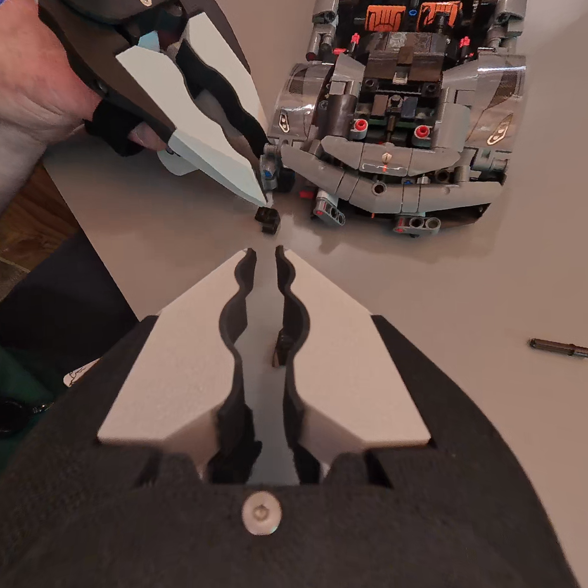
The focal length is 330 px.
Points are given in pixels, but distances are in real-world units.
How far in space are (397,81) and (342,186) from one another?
0.205ft

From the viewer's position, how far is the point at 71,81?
16.4 centimetres

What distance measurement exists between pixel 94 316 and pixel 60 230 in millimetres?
530

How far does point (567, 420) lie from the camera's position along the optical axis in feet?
0.548

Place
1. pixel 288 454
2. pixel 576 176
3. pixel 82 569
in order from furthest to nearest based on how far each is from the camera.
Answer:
pixel 576 176 → pixel 288 454 → pixel 82 569

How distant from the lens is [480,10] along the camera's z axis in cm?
20.0

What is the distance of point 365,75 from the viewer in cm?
18.1

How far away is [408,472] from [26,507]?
6.4 centimetres

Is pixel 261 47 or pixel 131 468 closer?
pixel 131 468

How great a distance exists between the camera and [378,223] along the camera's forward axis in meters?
0.206

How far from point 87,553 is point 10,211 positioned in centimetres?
80.7

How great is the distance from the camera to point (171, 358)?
78 mm

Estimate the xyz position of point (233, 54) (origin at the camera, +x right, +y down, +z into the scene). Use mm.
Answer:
(-36, -141, 188)

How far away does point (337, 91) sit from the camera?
17.9cm

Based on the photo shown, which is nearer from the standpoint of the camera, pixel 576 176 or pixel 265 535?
pixel 265 535

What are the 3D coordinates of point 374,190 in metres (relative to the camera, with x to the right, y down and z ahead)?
(0.041, -0.055, 0.178)

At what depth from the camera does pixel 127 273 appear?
0.691 ft

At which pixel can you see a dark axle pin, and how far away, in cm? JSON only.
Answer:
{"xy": [562, 349], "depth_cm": 17.2}
